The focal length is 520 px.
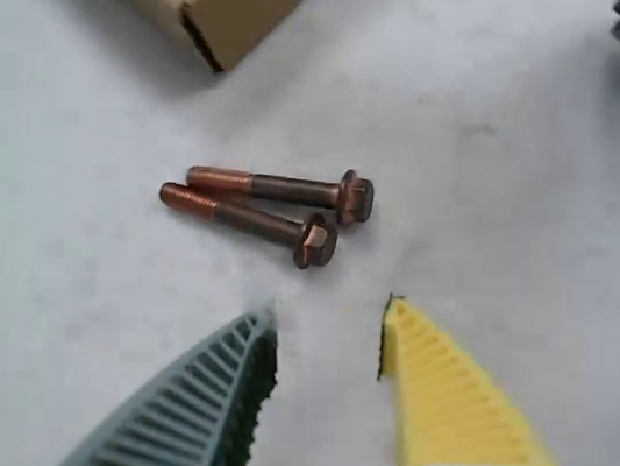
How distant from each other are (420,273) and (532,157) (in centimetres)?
5.8

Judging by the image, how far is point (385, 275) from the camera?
0.19m

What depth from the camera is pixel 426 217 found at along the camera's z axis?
191mm

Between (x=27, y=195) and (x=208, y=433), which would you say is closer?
(x=208, y=433)

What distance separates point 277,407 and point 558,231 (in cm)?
11.5

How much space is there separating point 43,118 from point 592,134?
23.3 centimetres

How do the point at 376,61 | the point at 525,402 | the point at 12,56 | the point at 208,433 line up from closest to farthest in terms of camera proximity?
the point at 208,433 → the point at 525,402 → the point at 376,61 → the point at 12,56

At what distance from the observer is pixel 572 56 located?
0.641ft

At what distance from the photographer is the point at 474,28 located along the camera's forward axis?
0.677 ft

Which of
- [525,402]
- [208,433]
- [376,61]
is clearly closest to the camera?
[208,433]

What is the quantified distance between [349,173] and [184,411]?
114 mm

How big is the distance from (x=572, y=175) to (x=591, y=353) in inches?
2.38

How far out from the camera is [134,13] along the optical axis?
0.817ft

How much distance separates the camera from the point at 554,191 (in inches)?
7.26

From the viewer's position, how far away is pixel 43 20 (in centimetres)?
26.3

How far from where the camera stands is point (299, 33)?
0.22m

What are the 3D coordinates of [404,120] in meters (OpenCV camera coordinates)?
(0.036, -0.043, 0.202)

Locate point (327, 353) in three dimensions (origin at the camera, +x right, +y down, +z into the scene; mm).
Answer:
(6, 42, 186)

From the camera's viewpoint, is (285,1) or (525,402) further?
(285,1)

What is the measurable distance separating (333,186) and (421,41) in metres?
0.07

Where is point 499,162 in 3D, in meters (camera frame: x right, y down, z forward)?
(0.069, -0.026, 0.191)

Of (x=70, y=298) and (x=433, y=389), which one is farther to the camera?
(x=70, y=298)

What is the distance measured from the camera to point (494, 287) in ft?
0.59
